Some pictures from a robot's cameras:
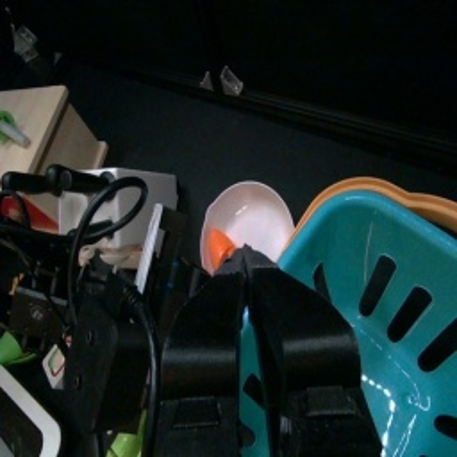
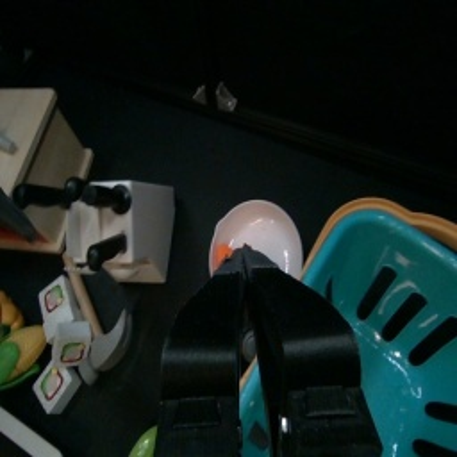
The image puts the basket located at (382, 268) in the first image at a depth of 254mm.
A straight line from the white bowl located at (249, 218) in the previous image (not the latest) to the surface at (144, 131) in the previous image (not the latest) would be 267mm long.
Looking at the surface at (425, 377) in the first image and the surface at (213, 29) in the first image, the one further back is the surface at (213, 29) in the first image.
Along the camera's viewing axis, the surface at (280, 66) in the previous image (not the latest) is 391mm out.
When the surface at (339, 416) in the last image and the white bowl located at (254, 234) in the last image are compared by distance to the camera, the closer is the surface at (339, 416) in the last image.
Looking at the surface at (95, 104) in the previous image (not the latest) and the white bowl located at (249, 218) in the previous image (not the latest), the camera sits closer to the white bowl located at (249, 218) in the previous image (not the latest).
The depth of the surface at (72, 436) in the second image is 335mm.
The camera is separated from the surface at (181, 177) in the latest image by 458mm.
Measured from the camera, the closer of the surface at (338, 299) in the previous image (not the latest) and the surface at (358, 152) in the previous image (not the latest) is the surface at (338, 299) in the previous image (not the latest).
